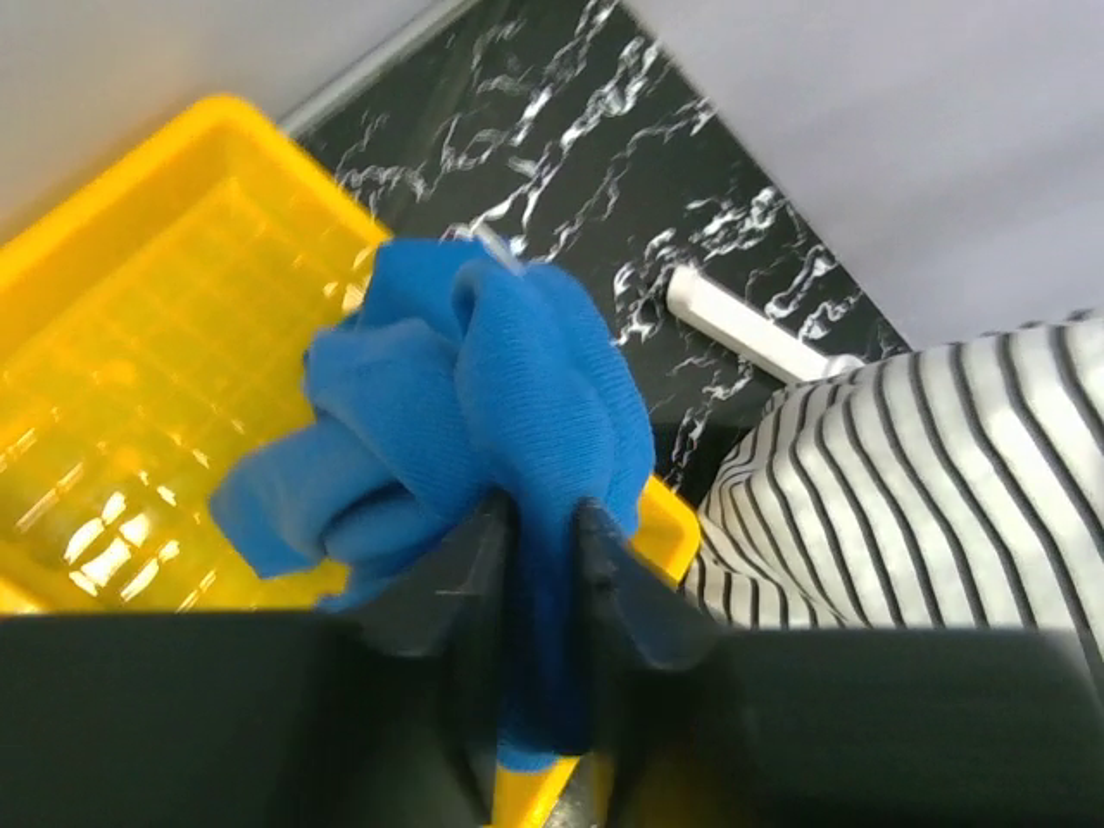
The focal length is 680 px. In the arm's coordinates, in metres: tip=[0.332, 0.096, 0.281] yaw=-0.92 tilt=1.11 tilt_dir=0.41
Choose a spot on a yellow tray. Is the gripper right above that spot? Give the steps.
Yellow tray: pixel (166, 301)
Going straight down, the gripper lands at: (545, 507)
Offset right in the image: about -0.106 m
Offset up in the image: about 0.122 m
Image right, in the arm's axes = (cos(yaw), sin(yaw)) = (cos(-0.92), sin(-0.92)) = (0.606, -0.796)
Image up, in the arm's axes = (-sin(yaw), cos(yaw)) = (0.796, 0.606)
Move = offset right * image right + offset up * image up = -0.106 * (0.606, -0.796) + 0.122 * (0.796, 0.606) = (0.033, 0.158) m
Goal = tip + move = (0.332, 0.096) + (0.033, 0.158) = (0.365, 0.254) m
Distance to move = sqrt(0.033^2 + 0.158^2) = 0.161 m
Lined up (within 0.02 m)? 0.161 >= 0.02, so no
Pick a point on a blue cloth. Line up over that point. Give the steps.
Blue cloth: pixel (476, 378)
Going straight down, the gripper lands at: (545, 507)
Offset right in the image: about -0.015 m
Offset up in the image: about 0.028 m
Image right, in the arm's axes = (cos(yaw), sin(yaw)) = (cos(-0.92), sin(-0.92)) = (0.606, -0.796)
Image up, in the arm's axes = (-sin(yaw), cos(yaw)) = (0.796, 0.606)
Move = offset right * image right + offset up * image up = -0.015 * (0.606, -0.796) + 0.028 * (0.796, 0.606) = (0.013, 0.029) m
Goal = tip + move = (0.332, 0.096) + (0.013, 0.029) = (0.345, 0.125) m
Distance to move = sqrt(0.013^2 + 0.029^2) = 0.032 m
Already lined up (within 0.02 m)? 0.032 >= 0.02, so no
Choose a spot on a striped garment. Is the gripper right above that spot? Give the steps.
Striped garment: pixel (918, 490)
Going straight down, the gripper lands at: (545, 507)
Offset right in the image: about 0.225 m
Offset up in the image: about 0.018 m
Image right, in the arm's axes = (cos(yaw), sin(yaw)) = (cos(-0.92), sin(-0.92)) = (0.606, -0.796)
Image up, in the arm's axes = (-sin(yaw), cos(yaw)) = (0.796, 0.606)
Move = offset right * image right + offset up * image up = 0.225 * (0.606, -0.796) + 0.018 * (0.796, 0.606) = (0.151, -0.168) m
Goal = tip + move = (0.332, 0.096) + (0.151, -0.168) = (0.483, -0.072) m
Distance to move = sqrt(0.151^2 + (-0.168)^2) = 0.226 m
Lined up (within 0.02 m)? 0.226 >= 0.02, so no
